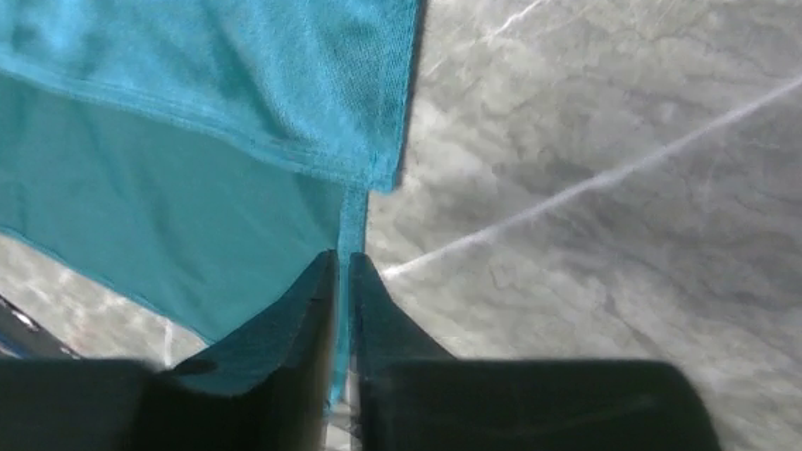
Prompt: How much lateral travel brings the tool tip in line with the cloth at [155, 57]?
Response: 0.065 metres to the left, approximately.

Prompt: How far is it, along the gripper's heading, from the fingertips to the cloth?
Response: 0.075 metres along the approach axis.

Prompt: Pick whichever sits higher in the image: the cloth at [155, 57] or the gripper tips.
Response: In the image, the cloth at [155, 57] appears higher than the gripper tips.

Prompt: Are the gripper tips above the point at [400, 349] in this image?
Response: Yes.

